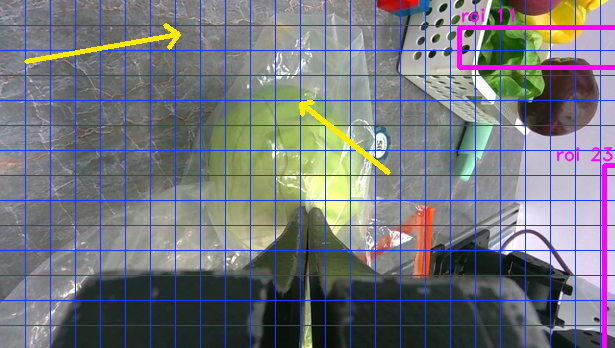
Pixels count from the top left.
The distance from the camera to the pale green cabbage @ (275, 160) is 5.8 inches.
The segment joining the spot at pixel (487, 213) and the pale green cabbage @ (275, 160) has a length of 23.0 inches.
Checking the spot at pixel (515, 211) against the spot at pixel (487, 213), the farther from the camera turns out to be the spot at pixel (515, 211).
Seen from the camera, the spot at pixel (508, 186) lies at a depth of 26.2 inches.
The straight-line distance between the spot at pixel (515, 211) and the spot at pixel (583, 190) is 5.3 inches.
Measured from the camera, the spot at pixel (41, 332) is 6.5 inches away.
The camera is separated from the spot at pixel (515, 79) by 11.1 inches.
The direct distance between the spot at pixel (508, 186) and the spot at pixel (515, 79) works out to 18.2 inches.
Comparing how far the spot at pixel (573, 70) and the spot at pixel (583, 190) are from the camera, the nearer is the spot at pixel (573, 70).
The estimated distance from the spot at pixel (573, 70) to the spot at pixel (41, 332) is 19.1 inches.
